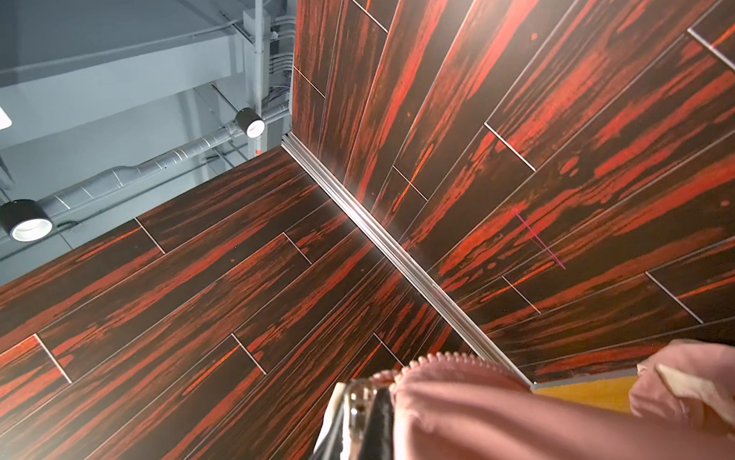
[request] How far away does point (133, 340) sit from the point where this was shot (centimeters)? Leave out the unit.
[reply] 64.6
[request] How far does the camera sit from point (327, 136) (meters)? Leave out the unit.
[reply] 0.829
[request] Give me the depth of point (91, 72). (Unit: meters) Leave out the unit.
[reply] 1.812
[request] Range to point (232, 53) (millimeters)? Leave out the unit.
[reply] 2375
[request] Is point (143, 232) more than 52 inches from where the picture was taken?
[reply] no
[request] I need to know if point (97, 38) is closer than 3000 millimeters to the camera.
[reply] yes
